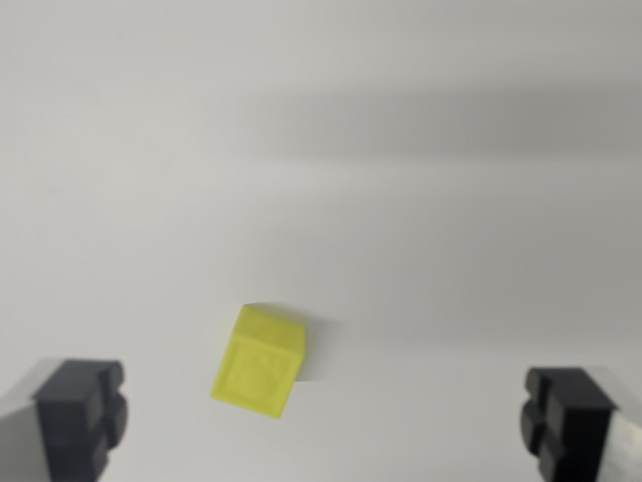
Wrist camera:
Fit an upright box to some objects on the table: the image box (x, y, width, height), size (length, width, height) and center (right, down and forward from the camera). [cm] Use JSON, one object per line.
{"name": "yellow cube", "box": [211, 305, 94, 113], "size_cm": [6.1, 5.4, 5.2], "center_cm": [-4.5, 9.0, 39.2]}

